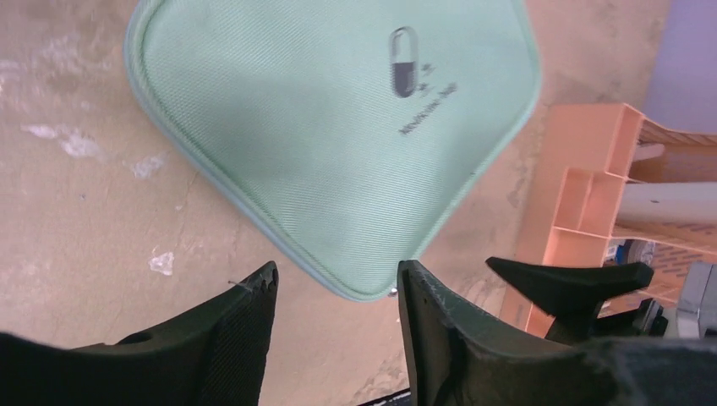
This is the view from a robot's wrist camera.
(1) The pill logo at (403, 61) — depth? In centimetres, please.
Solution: That's 21.9 centimetres.
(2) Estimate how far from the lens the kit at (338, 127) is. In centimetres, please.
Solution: Roughly 20.7 centimetres.
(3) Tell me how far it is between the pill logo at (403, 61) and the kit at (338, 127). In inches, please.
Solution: It's about 2.3 inches.
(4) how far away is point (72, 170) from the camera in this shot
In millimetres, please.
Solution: The camera is 217 millimetres from point (72, 170).
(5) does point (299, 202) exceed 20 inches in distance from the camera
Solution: Nope.
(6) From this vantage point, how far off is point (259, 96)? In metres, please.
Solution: Close to 0.180 metres.
